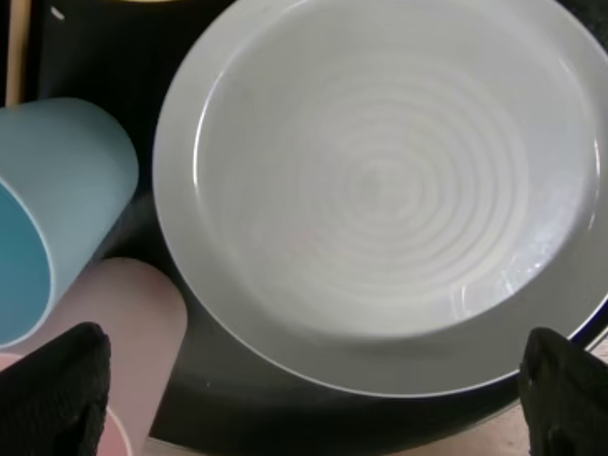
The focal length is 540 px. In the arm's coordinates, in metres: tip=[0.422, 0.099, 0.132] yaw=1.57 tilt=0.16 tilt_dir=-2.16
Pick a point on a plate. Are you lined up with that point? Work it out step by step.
Plate: pixel (403, 171)
Spot straight below the gripper: (358, 135)
Offset right in the picture ≈ 0.019 m
Offset up in the picture ≈ -0.014 m
Picture right, in the arm's axes = (cos(yaw), sin(yaw)) = (cos(1.57), sin(1.57)) = (0.001, 1.000)
Picture up, in the arm's axes = (-sin(yaw), cos(yaw)) = (-1.000, 0.001)
Move = offset right × picture right + offset up × picture up = 0.019 × (0.001, 1.000) + (-0.014) × (-1.000, 0.001) = (0.014, 0.019) m
New position = tip + move = (0.422, 0.099) + (0.014, 0.019) = (0.436, 0.118) m
Length of the move = √(0.014² + 0.019²) = 0.024 m
Lined up (within 0.02 m)? 0.024 ≥ 0.02, so no
